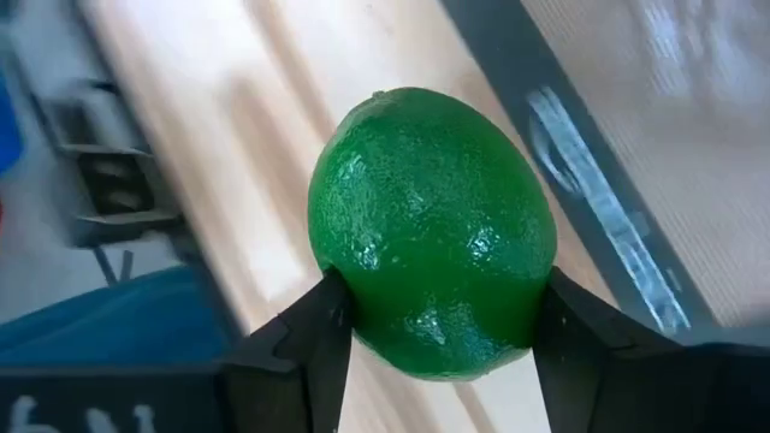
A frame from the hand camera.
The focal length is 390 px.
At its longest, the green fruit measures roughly eight centimetres.
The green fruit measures five centimetres across.
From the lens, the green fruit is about nine centimetres away.
